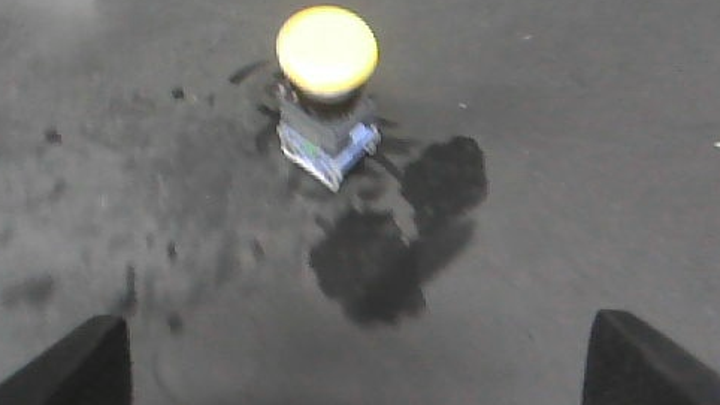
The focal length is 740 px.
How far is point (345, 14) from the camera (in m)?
0.30
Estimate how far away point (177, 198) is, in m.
0.34
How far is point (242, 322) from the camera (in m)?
0.30
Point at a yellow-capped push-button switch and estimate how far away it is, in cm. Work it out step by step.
Location: (326, 48)
Endpoints: (292, 16), (362, 86)
Size in pixels = sqrt((362 - 292)^2 + (86 - 16)^2) = 99 px
True size ≈ 4.0 cm
Distance = focal length * true size / size in pixels = 740 * 4.0 / 99 = 29.9 cm
